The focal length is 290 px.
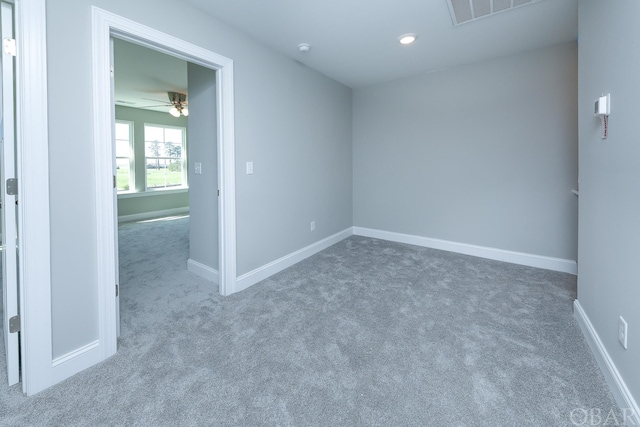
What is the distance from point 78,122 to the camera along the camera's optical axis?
1.64 metres

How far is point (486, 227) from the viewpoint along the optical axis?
371cm

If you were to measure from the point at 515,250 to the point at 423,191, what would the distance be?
52.3 inches

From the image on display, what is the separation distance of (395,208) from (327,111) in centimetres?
174

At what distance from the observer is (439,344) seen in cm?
195

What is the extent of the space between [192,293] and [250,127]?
1.68 m

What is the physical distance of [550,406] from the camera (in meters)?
1.42

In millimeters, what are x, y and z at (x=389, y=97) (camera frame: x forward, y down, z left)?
(4301, -1708, -1023)

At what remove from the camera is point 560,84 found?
3.12m

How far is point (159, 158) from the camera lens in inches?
282

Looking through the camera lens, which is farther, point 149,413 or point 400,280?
point 400,280

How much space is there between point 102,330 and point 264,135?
2.08 meters

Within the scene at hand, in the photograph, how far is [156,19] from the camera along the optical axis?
200cm

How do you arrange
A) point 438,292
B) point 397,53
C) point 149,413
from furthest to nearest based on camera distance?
point 397,53, point 438,292, point 149,413

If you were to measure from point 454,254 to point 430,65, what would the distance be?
95.4 inches

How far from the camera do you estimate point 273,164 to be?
3152mm

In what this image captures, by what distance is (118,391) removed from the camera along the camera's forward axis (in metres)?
1.54

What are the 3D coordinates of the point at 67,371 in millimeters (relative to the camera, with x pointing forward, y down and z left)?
(1651, 893, 1428)

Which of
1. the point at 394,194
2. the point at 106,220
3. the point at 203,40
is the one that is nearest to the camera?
the point at 106,220

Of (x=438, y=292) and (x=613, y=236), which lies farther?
(x=438, y=292)

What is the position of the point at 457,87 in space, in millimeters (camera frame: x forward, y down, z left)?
(3742, -1615, -1762)

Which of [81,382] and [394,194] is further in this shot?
[394,194]

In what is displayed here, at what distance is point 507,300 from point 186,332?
2644 mm
